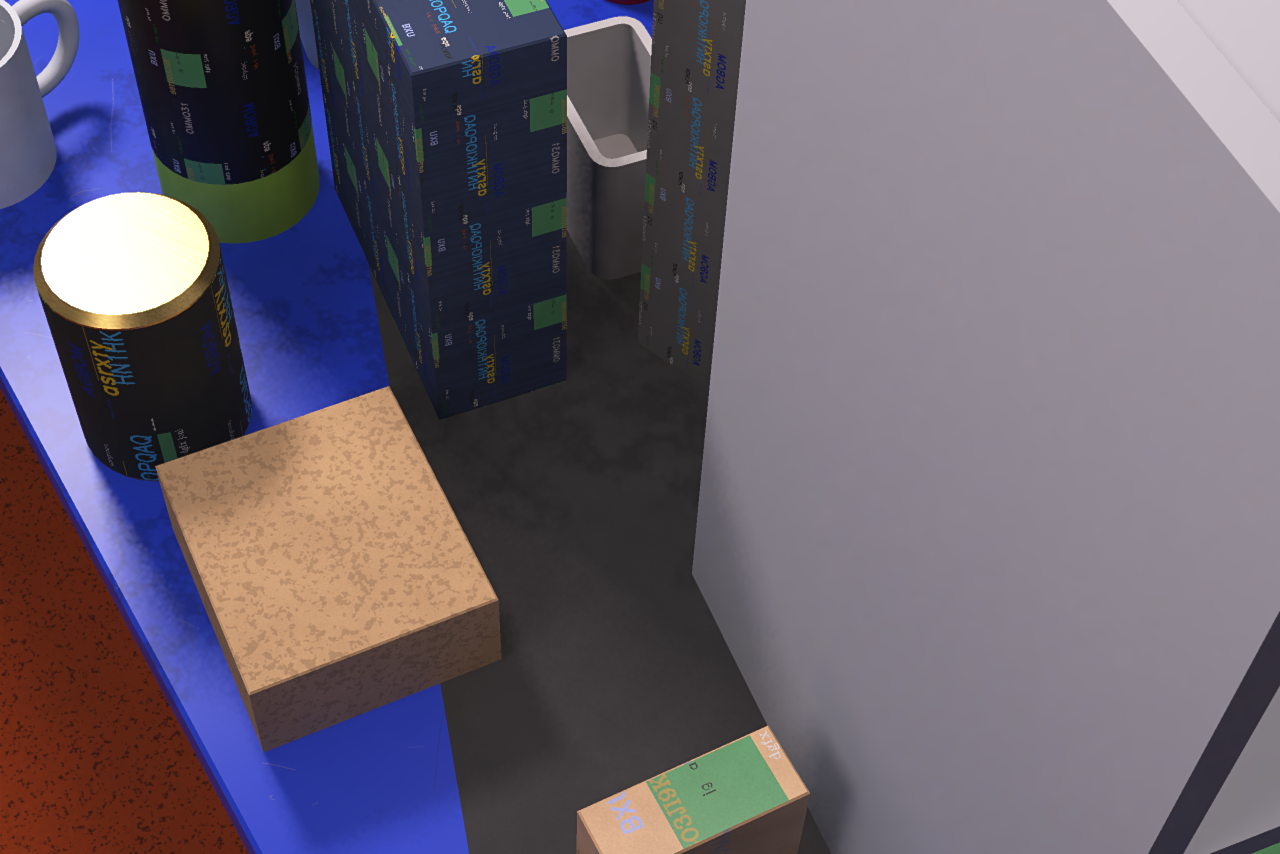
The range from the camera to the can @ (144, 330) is 775 mm.
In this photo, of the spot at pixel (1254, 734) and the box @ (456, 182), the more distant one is the box @ (456, 182).
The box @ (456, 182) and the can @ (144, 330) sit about 136 mm from each other.
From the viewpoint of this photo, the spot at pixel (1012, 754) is 561 mm away.
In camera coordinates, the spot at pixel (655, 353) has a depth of 908 mm.
